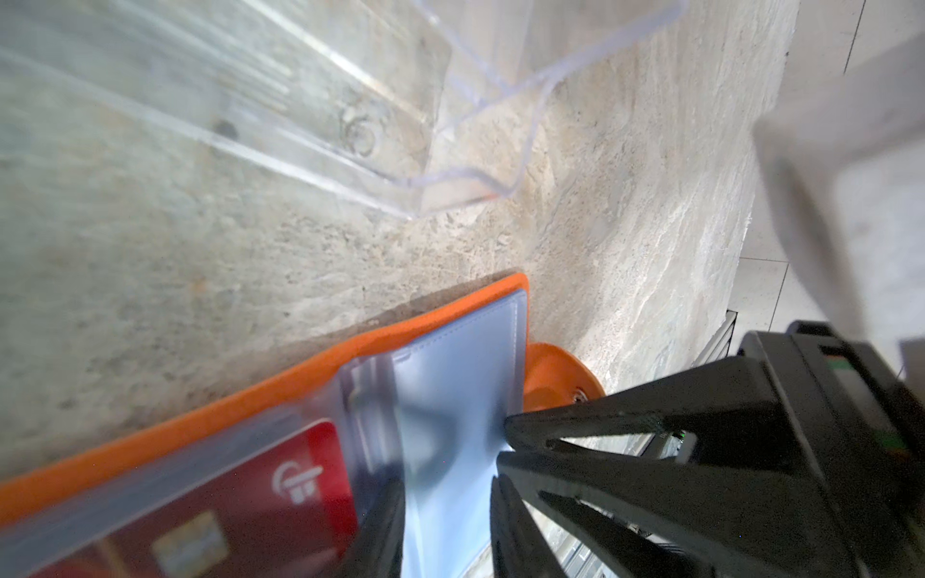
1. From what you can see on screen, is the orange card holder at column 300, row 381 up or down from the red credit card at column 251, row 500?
Up.
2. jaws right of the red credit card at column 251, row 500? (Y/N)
Y.
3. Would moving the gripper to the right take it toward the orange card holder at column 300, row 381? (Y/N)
N.
